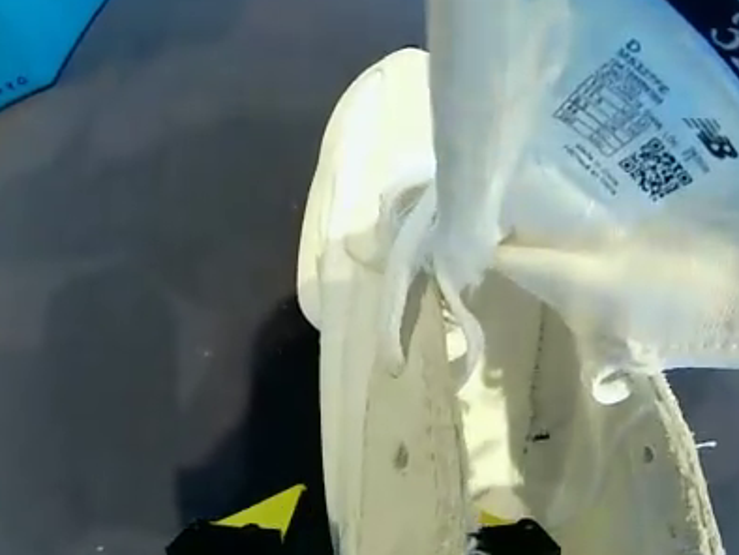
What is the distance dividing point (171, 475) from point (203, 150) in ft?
0.51

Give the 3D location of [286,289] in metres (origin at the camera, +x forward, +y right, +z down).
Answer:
(0.163, -0.035, 0.005)

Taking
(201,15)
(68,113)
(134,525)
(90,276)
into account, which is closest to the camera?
(134,525)

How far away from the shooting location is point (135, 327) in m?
0.15

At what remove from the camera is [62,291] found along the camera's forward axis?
0.508ft

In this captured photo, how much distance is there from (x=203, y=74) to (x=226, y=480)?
0.723 feet

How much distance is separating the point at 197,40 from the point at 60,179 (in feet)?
0.41

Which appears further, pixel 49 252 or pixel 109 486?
pixel 49 252

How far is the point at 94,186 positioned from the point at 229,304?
0.365ft

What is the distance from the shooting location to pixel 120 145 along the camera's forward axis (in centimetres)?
18.4

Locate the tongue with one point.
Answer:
(708, 141)

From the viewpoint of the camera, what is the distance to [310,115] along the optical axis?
194 mm

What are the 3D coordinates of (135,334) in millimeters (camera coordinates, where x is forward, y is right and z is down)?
(152, -103, 22)

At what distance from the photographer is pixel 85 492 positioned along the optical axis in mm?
125

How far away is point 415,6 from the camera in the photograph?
0.783 feet

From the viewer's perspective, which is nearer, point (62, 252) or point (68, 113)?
point (62, 252)

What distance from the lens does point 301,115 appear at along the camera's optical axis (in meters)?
0.19

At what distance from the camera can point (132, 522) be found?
0.408 feet
